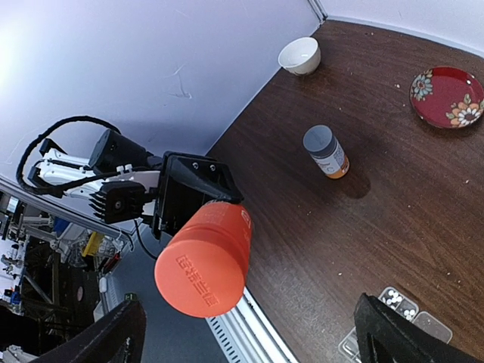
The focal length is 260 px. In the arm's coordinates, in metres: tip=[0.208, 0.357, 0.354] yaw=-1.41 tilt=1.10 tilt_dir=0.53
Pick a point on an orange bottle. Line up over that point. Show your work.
Orange bottle: at (202, 266)
Spot straight below the gripper: (376, 310)
Error right in the picture ≈ -0.035 m
Error up in the picture ≈ 0.027 m
Picture right, in the arm's axes = (cos(yaw), sin(yaw)) = (cos(-1.41), sin(-1.41)) = (0.160, -0.987)
Picture up, in the arm's axes = (-sin(yaw), cos(yaw)) = (0.987, 0.160)
Move = error right × picture right + error up × picture up = -0.035 × (0.160, -0.987) + 0.027 × (0.987, 0.160) = (0.021, 0.039) m
New position = tip + move = (0.208, 0.357) + (0.021, 0.039) = (0.229, 0.396) m
Distance to move = √(0.021² + 0.039²) = 0.044 m
Lined up to begin with (within 0.02 m)? 0.044 ≥ 0.02, so no
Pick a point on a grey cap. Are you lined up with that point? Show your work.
Grey cap: at (320, 140)
Spot straight below the gripper: (376, 310)
Error right in the picture ≈ -0.017 m
Error up in the picture ≈ 0.261 m
Picture right, in the arm's axes = (cos(yaw), sin(yaw)) = (cos(-1.41), sin(-1.41)) = (0.160, -0.987)
Picture up, in the arm's axes = (-sin(yaw), cos(yaw)) = (0.987, 0.160)
Move = error right × picture right + error up × picture up = -0.017 × (0.160, -0.987) + 0.261 × (0.987, 0.160) = (0.255, 0.059) m
New position = tip + move = (0.208, 0.357) + (0.255, 0.059) = (0.463, 0.416) m
Distance to move = √(0.255² + 0.059²) = 0.262 m
Lined up (within 0.02 m)? 0.262 ≥ 0.02, so no
